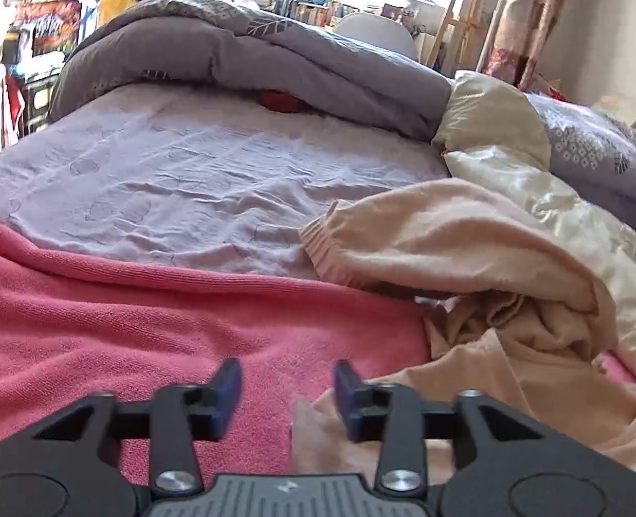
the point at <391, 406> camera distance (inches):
3.6
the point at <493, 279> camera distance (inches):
8.8
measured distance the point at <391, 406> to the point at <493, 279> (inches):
6.3
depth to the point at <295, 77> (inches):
25.4
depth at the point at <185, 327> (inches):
7.8
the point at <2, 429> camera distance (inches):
4.4
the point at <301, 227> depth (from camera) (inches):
12.9
